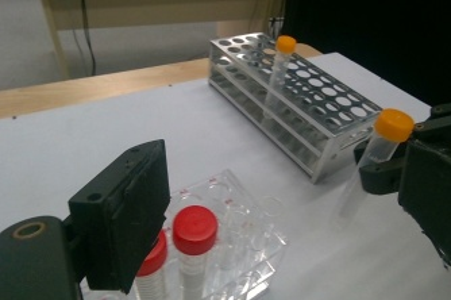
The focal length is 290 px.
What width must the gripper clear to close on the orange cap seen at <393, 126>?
Probably around 2.0 cm.
